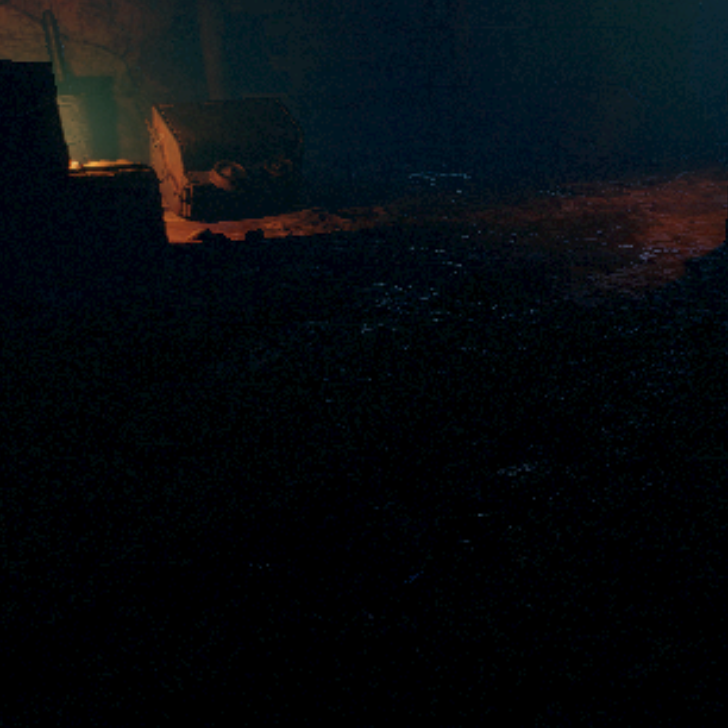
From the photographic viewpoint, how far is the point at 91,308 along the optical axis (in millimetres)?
5889

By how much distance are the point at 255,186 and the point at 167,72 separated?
167 inches

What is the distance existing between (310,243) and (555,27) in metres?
7.59

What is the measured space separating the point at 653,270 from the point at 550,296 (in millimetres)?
1141

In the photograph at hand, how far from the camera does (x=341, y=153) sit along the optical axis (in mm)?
12559

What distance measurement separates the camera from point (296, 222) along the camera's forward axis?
8.71m

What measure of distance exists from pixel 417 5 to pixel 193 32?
3538 millimetres

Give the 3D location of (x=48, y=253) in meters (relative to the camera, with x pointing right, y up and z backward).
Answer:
(-2.49, 0.96, -6.90)

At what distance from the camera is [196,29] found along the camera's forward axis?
12268 mm

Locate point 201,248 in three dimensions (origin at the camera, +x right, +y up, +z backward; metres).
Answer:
(-1.50, 1.17, -7.87)

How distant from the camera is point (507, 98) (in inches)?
468

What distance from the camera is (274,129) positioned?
9.14 metres

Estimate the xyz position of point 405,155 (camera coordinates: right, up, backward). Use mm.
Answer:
(752, 3458, -12395)

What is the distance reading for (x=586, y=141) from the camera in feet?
36.8

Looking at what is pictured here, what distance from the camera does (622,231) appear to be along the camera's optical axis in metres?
7.41

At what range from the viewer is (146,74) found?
39.0 ft
